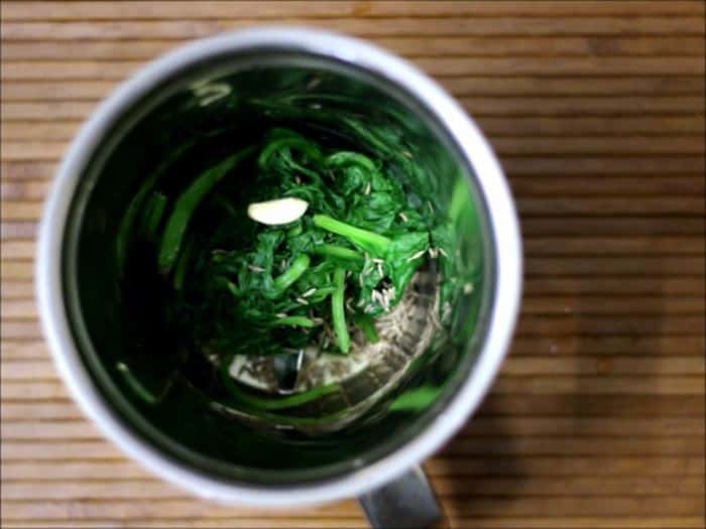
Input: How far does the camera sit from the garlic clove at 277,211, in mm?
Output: Approx. 454 mm
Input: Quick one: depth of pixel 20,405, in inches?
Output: Approx. 20.7 in
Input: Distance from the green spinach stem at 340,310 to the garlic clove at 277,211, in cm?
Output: Approx. 4.3 cm
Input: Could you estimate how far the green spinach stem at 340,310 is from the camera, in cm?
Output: Approx. 46.4 cm
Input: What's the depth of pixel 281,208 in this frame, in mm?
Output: Approx. 454 mm
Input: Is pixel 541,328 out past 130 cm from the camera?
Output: No
